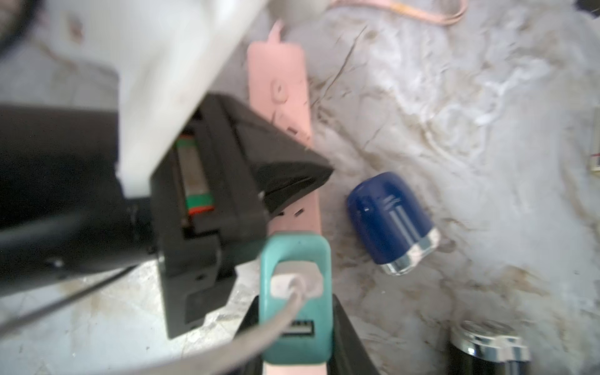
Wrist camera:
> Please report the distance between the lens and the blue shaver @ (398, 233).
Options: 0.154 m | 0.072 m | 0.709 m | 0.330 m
0.154 m
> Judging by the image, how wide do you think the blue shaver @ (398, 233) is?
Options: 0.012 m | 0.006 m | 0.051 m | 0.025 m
0.051 m
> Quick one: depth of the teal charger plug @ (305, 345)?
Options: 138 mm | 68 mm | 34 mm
68 mm
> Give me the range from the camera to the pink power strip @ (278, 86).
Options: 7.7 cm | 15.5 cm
15.5 cm
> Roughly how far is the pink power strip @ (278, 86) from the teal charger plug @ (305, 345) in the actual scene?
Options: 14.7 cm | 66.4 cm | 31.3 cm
14.7 cm
